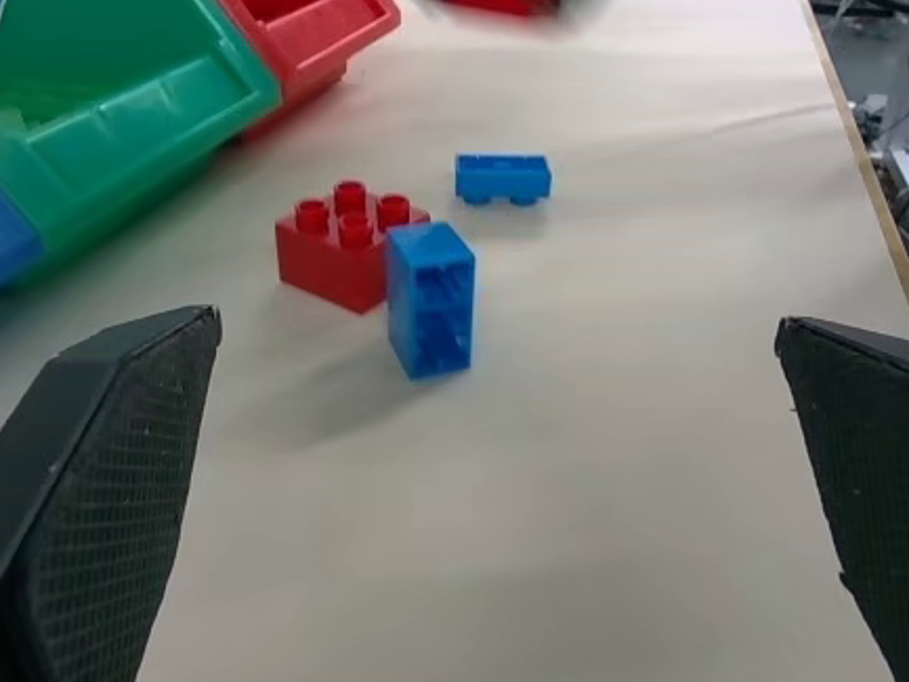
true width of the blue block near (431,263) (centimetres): 2
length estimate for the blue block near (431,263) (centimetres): 4
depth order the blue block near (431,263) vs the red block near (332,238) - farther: red block
